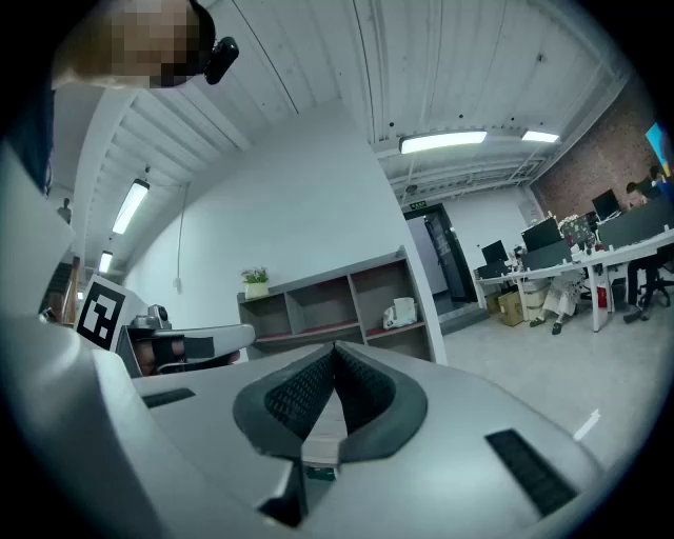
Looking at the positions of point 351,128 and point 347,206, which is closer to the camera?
point 347,206

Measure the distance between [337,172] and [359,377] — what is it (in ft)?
3.480

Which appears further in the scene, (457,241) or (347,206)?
(457,241)

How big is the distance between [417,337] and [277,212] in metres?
1.068

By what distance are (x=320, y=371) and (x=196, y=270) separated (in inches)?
59.94

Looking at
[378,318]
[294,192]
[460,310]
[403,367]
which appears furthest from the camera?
[460,310]

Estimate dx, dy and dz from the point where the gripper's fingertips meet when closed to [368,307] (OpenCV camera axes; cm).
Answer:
(15.5, 15.0, 64.2)

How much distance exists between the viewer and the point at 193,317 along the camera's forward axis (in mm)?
1002

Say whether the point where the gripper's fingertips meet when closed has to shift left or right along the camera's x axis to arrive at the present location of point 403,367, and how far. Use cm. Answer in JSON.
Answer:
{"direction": "right", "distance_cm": 4.1}

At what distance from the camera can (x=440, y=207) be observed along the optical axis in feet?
10.775

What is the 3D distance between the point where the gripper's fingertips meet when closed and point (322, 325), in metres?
0.717

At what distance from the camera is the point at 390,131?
1.548 m

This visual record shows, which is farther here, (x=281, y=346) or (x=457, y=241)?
(x=457, y=241)

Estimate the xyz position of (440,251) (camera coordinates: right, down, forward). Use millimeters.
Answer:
(2612, -383, 3595)

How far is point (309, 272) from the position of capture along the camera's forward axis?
84.0 centimetres

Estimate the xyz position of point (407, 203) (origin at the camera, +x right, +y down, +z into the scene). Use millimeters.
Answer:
(1451, -1308, 3033)

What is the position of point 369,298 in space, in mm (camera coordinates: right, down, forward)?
(154, 158, 755)

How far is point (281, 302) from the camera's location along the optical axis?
2.738 feet

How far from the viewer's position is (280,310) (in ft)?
2.721

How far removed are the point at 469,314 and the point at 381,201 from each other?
11.337 feet

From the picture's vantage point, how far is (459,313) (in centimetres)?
282.2

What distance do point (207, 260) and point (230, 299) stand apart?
417 mm

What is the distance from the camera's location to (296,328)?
0.702 m

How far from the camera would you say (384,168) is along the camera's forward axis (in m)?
2.173

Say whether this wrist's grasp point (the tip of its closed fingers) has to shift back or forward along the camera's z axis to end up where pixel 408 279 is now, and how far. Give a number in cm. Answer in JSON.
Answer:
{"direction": "forward", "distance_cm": 58.3}

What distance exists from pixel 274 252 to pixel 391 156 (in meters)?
2.131

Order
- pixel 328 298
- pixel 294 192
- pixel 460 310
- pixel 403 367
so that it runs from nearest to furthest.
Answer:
pixel 403 367 → pixel 328 298 → pixel 294 192 → pixel 460 310
